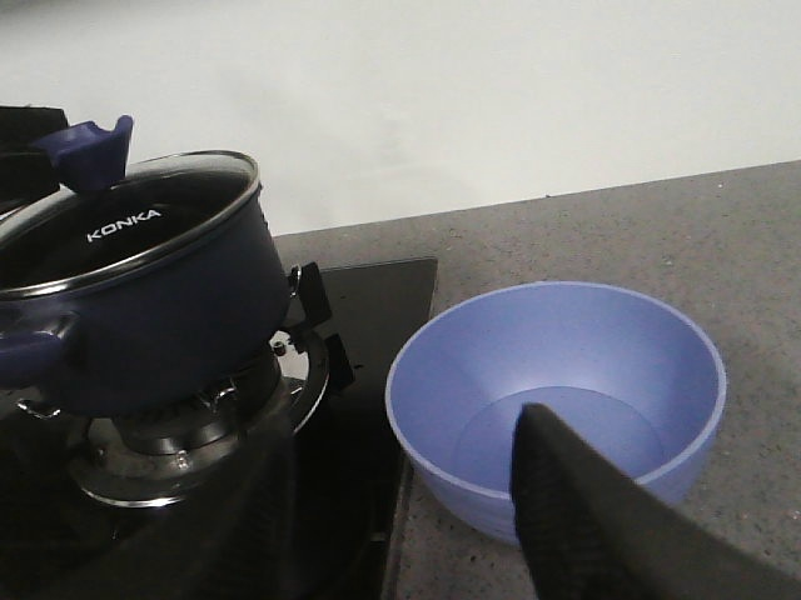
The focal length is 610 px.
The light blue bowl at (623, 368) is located 251 millimetres from the end effector's fingertips.
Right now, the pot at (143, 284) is 225 millimetres from the gripper tips.
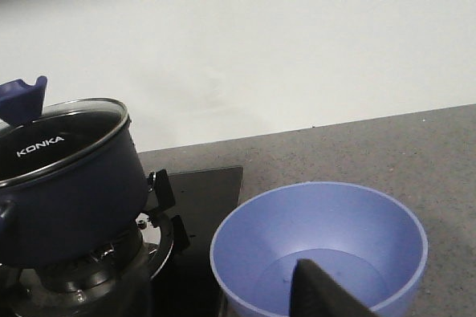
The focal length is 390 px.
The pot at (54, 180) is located 225 millimetres from the end effector's fingertips.
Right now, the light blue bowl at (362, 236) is 249 millimetres from the gripper tips.
